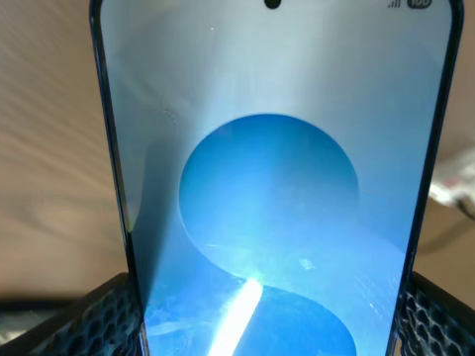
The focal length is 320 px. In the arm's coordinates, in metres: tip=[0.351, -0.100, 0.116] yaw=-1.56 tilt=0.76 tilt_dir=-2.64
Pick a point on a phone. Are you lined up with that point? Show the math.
Phone: pixel (275, 97)
Spot straight below the gripper: (258, 292)
Gap right in the picture ≈ 0.017 m
Gap up in the picture ≈ 0.044 m
Picture right, in the arm's axes = (cos(yaw), sin(yaw)) = (cos(-1.56), sin(-1.56)) = (0.011, -1.000)
Picture up, in the arm's axes = (-sin(yaw), cos(yaw)) = (1.000, 0.011)
Move = gap right × picture right + gap up × picture up = 0.017 × (0.011, -1.000) + 0.044 × (1.000, 0.011) = (0.044, -0.017) m
New position = tip + move = (0.351, -0.100) + (0.044, -0.017) = (0.395, -0.117) m
Distance to move = √(0.044² + (-0.017)²) = 0.047 m
Lined up (within 0.02 m)? 0.047 ≥ 0.02, so no
